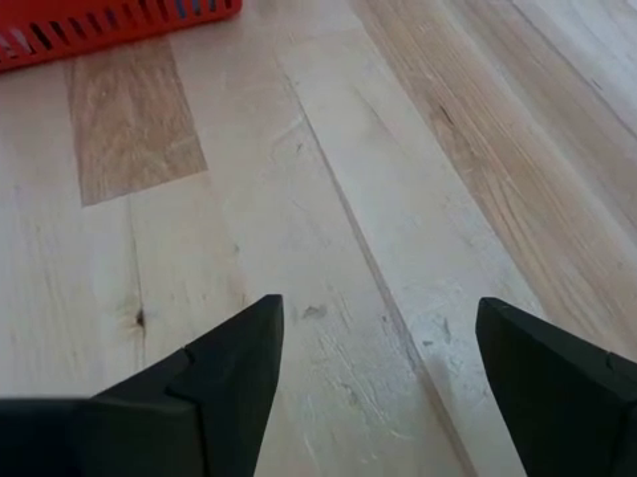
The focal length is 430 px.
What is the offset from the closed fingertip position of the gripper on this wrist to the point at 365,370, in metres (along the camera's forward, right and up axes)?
(0.020, -0.002, -0.020)

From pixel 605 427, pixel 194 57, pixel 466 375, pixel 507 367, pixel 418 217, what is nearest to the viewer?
pixel 605 427

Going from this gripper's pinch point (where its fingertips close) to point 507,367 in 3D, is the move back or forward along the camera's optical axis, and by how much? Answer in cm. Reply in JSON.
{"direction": "back", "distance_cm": 2.0}

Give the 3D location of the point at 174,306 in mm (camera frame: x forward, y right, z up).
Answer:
(141, -46, -22)

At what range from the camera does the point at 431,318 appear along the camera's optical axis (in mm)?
135

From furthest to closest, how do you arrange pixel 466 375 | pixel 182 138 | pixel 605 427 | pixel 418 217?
pixel 182 138 > pixel 418 217 > pixel 466 375 > pixel 605 427

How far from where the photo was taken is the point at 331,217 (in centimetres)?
15.4

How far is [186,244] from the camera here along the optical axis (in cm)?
15.1

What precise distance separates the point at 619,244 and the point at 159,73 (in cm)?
19.5

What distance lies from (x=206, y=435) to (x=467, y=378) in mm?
89

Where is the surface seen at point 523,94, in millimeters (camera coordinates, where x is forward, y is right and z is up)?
(179, 88, 62)

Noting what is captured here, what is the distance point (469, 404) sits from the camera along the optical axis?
0.123 m

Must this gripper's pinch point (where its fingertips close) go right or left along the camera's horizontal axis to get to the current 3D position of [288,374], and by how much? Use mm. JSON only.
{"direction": "left", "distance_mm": 25}

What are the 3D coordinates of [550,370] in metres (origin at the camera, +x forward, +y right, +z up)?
(0.073, 0.041, -0.023)

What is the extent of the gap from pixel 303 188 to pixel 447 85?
3.17 inches

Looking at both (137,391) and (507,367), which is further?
(507,367)

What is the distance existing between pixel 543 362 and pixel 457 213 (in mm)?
84

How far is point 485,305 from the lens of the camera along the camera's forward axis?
0.335 feet

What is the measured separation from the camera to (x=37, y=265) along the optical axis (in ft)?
0.490

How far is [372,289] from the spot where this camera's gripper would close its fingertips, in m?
0.032

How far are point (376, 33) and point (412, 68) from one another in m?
0.027

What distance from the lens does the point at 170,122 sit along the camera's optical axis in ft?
0.582

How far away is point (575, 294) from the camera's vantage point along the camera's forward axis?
137 millimetres

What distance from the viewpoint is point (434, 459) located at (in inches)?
4.59

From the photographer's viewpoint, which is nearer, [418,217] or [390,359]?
[390,359]

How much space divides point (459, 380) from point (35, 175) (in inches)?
6.61

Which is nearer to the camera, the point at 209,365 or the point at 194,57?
the point at 209,365
